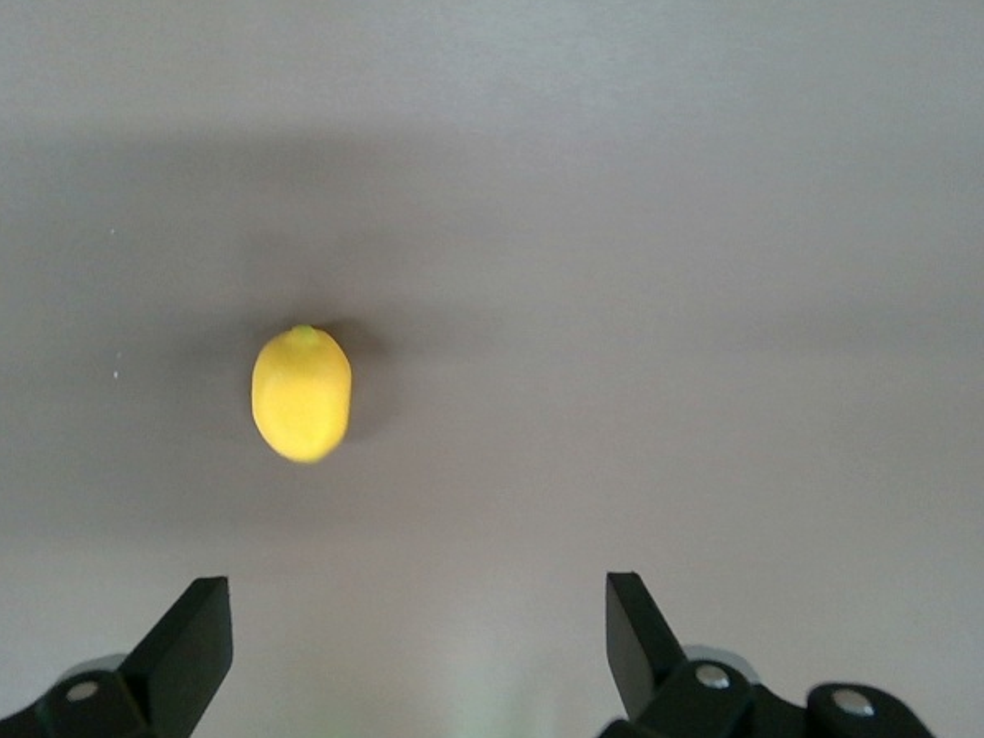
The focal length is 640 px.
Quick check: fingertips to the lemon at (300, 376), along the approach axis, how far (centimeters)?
about 22.8 centimeters
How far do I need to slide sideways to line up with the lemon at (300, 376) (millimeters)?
left: 84 millimeters
